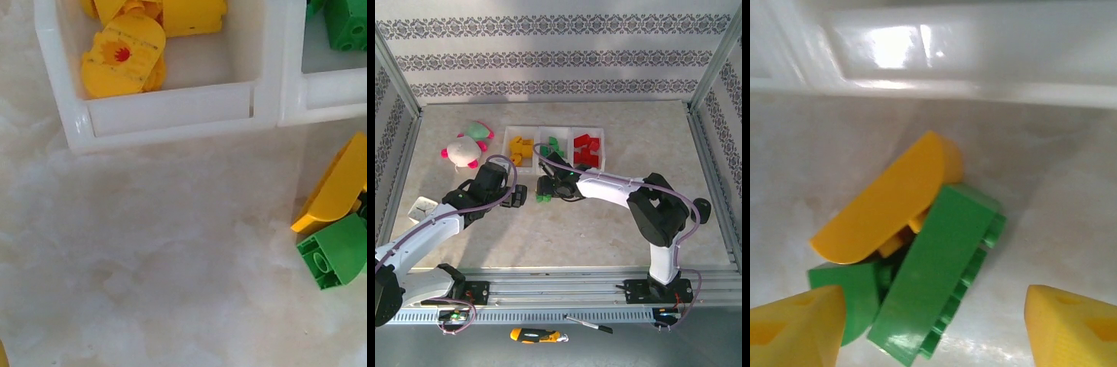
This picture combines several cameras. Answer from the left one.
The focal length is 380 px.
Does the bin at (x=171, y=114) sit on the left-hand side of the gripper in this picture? yes
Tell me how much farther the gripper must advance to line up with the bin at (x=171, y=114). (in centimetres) 14.3
